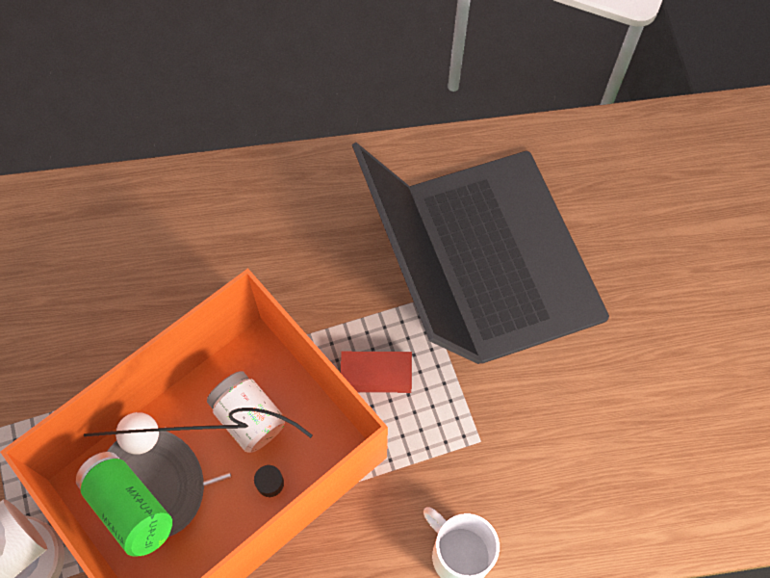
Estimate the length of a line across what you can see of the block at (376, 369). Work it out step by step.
Physical size ~ 6.0 cm
Edges: (376, 352), (376, 392)
Size in the image = 392 - 352 = 40 px
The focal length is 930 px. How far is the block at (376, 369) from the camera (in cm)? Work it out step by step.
Depth = focal length * physical size / size in the image = 930 * 6.0 / 40 = 139.5 cm
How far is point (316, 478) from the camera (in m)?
1.358
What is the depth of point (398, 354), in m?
1.400
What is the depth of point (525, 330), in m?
1.443
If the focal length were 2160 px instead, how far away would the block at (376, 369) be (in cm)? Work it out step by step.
Depth = focal length * physical size / size in the image = 2160 * 6.0 / 40 = 324.0 cm
